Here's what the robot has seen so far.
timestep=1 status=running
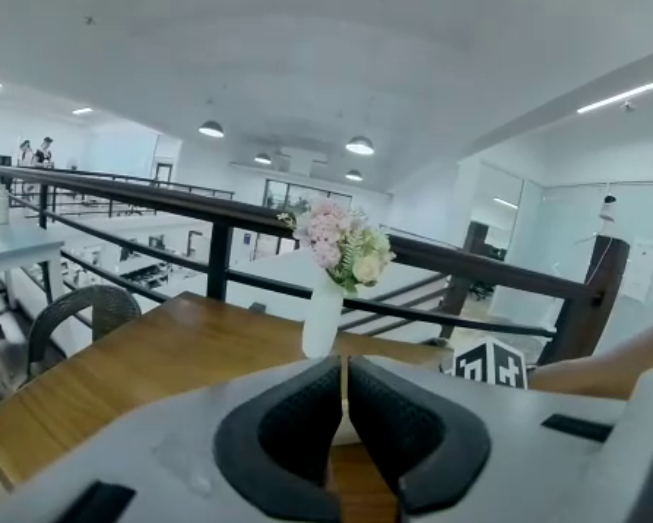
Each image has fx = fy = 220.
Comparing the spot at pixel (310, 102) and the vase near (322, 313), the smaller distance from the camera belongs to the vase near (322, 313).
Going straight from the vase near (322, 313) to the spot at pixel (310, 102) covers 4.72 m.
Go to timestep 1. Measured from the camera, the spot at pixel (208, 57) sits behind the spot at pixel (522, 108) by 1.53 m.
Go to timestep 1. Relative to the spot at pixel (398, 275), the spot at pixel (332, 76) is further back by 0.86 m.
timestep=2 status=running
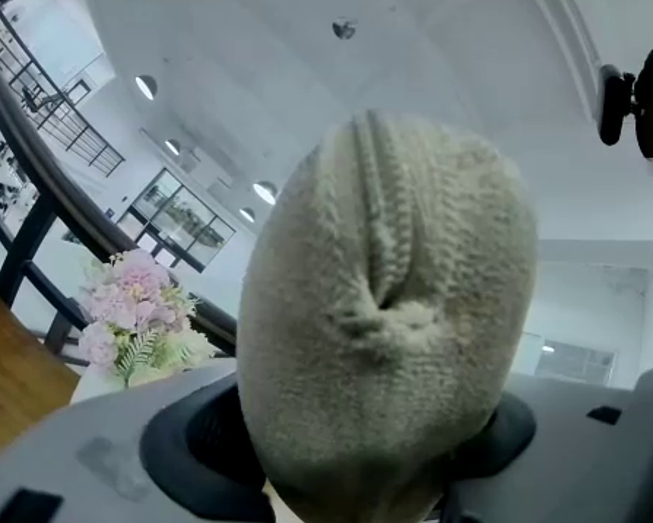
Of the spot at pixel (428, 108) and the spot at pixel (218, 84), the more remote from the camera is the spot at pixel (218, 84).
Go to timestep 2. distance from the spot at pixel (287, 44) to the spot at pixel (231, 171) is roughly 3.69 m
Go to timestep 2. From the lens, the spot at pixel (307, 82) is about 2.46 m away.
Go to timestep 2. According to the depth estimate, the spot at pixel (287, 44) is 2.05 m from the camera.
